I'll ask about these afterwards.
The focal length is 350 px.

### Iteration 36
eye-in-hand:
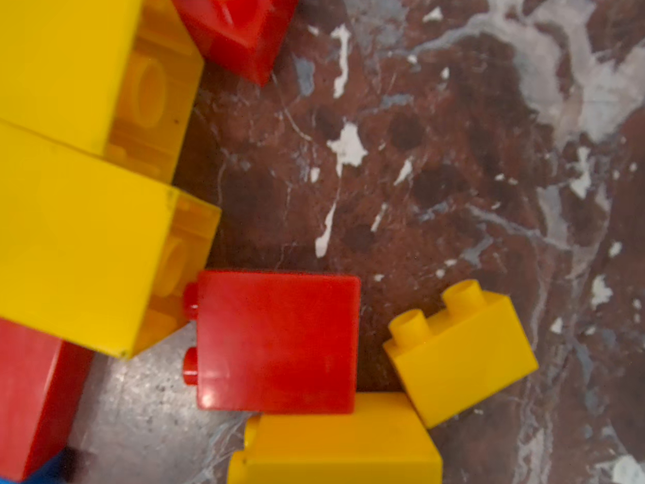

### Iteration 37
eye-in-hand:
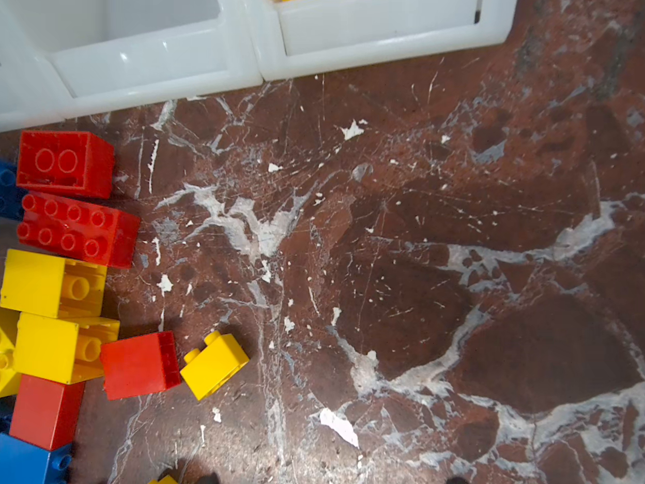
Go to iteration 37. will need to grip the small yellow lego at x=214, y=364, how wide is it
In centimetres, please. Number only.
2

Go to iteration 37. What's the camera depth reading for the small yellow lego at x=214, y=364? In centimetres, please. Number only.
20

